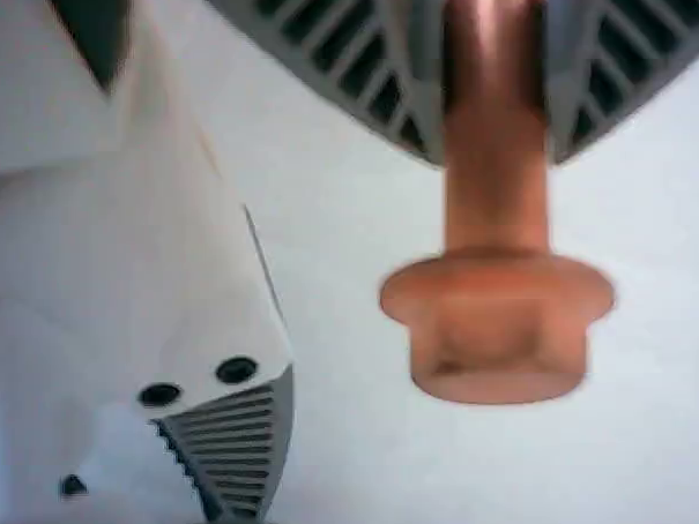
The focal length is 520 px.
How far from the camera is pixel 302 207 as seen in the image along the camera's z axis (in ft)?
0.699

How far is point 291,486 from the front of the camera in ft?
0.902

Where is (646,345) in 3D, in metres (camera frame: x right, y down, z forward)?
(0.137, 0.039, 0.246)

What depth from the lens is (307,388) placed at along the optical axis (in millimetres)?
250

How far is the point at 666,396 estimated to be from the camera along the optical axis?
0.846 ft

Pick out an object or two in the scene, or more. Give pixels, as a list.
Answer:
- bolt [497,319]

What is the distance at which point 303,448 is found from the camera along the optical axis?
0.867 ft

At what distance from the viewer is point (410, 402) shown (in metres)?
0.255

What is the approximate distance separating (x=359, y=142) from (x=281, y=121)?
3.1 centimetres

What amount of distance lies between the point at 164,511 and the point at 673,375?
26.6 cm

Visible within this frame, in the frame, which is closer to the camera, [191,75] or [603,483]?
[191,75]

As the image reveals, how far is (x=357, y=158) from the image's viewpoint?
0.674ft

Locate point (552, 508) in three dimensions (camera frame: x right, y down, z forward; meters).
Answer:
(0.109, 0.133, 0.287)

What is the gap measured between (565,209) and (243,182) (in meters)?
0.131

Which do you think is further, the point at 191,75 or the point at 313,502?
the point at 313,502

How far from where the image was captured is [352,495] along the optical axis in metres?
0.279

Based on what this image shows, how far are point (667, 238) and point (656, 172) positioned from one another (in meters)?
0.031
